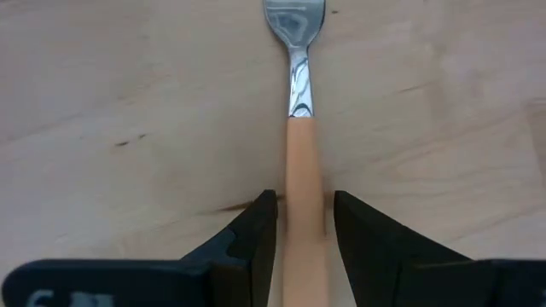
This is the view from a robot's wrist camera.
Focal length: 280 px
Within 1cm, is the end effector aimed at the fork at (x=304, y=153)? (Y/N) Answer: N
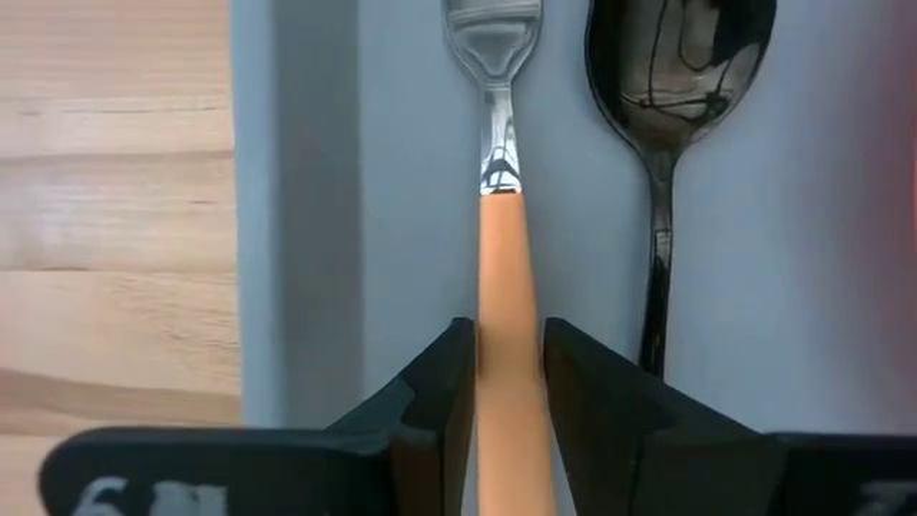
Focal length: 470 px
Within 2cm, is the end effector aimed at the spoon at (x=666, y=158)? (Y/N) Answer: N
